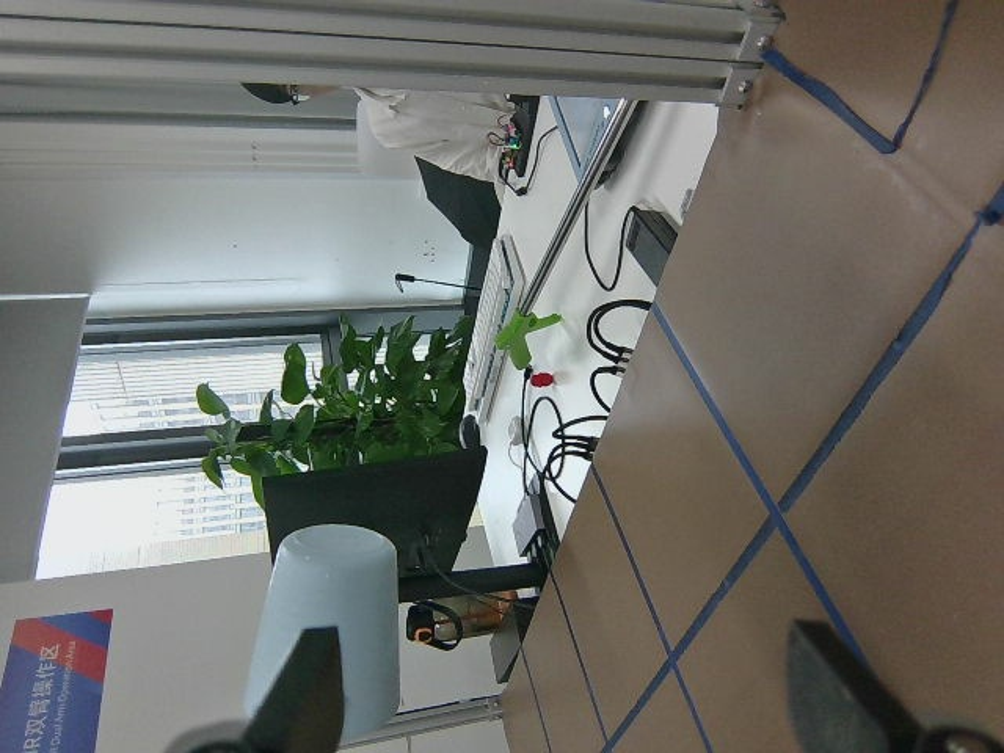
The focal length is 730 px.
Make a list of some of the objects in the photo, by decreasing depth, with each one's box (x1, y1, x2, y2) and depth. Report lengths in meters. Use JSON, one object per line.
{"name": "blue red sign", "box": [0, 610, 113, 753], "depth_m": 2.251}
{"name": "white keyboard", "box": [464, 235, 526, 422], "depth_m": 1.293}
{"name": "black monitor", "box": [264, 447, 486, 577], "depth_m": 1.124}
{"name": "green plastic object", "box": [496, 312, 562, 370], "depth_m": 1.068}
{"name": "black power adapter", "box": [624, 207, 678, 286], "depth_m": 0.775}

